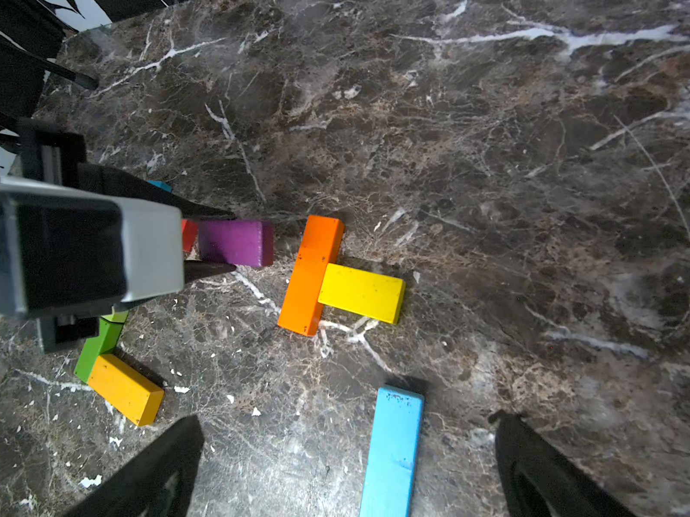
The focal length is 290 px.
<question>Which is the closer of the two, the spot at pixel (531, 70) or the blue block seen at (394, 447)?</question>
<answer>The blue block seen at (394, 447).</answer>
